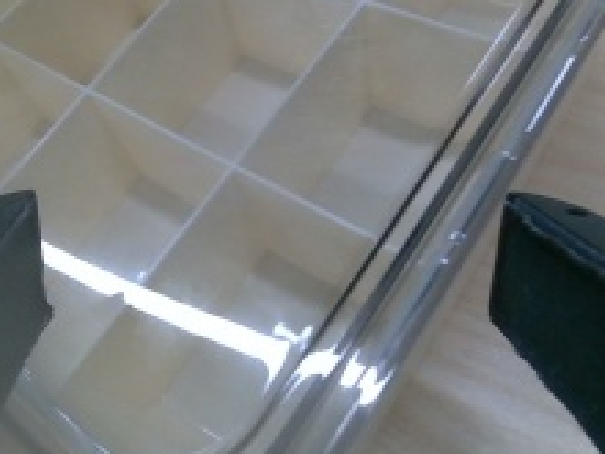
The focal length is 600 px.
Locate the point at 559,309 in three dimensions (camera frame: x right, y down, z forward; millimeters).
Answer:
(35, 11, 89)

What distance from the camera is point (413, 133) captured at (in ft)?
0.668

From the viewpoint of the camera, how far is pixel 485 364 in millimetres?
169

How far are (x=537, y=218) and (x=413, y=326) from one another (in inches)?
1.01

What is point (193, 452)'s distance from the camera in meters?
0.169

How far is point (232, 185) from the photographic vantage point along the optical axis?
0.498ft

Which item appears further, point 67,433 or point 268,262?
point 268,262

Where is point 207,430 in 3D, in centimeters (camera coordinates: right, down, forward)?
(-2.7, 5.7, 17.0)

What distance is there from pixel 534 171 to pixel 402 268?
0.107 metres

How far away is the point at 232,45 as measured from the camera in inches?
8.55

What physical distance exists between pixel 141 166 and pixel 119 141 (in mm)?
14

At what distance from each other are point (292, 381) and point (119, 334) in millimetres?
65

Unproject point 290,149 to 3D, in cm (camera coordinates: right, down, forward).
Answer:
(-0.4, -2.2, 17.3)

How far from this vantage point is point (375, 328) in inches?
3.91

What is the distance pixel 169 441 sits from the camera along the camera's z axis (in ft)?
0.557

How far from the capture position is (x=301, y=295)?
18.2cm

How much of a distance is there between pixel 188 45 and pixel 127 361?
107 millimetres

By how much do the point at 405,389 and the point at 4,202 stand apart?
11.9 centimetres

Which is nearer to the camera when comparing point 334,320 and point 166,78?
point 334,320

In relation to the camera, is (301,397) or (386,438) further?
(386,438)

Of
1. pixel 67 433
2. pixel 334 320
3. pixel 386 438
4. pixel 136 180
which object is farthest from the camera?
pixel 136 180

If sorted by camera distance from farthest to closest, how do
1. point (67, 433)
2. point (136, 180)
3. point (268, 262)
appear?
point (136, 180) → point (268, 262) → point (67, 433)

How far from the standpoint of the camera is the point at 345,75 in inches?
7.12
